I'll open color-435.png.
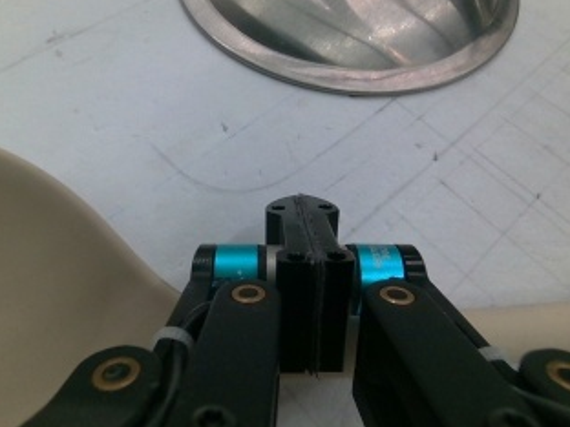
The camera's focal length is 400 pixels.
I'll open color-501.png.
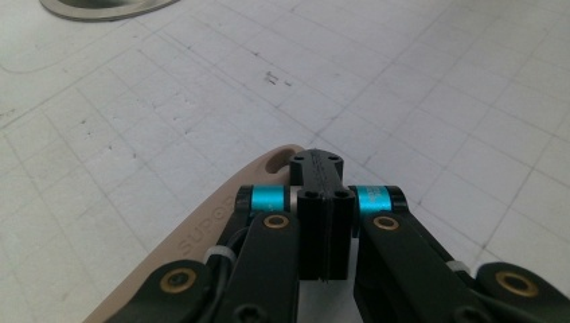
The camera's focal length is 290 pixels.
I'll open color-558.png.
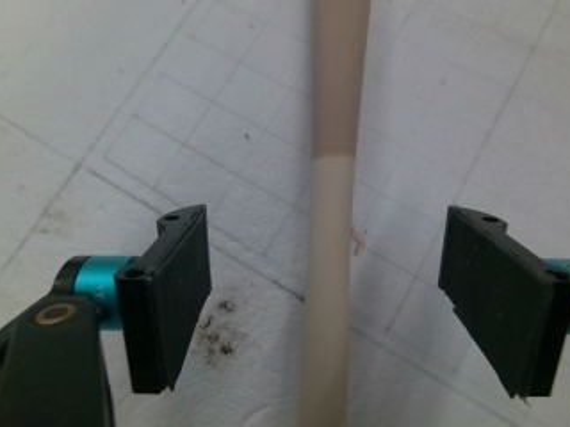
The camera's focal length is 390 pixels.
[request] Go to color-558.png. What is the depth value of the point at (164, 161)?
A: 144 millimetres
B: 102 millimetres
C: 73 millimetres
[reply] A
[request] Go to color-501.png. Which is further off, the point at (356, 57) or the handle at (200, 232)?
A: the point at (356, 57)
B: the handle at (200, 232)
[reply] A
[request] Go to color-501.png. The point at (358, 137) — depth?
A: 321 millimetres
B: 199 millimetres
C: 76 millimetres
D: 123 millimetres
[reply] D
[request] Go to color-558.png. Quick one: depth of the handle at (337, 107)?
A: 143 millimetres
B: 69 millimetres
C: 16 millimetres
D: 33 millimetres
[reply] A
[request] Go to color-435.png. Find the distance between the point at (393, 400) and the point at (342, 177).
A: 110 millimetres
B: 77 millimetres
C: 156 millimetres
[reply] B
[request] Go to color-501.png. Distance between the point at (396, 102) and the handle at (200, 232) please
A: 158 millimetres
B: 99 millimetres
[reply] B
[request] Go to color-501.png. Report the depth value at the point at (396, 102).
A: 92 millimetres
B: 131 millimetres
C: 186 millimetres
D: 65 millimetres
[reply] B
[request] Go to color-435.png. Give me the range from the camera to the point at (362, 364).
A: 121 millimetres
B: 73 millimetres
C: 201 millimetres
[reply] B
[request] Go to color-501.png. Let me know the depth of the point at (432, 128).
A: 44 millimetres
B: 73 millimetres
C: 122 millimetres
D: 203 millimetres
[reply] C
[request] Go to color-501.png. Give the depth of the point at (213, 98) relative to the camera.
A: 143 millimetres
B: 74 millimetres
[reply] A
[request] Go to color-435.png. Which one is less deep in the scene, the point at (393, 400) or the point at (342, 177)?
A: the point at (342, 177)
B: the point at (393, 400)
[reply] B
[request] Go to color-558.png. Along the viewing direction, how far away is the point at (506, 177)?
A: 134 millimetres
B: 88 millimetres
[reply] A
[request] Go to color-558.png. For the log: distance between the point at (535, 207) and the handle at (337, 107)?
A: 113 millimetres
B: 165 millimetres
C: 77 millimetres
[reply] C
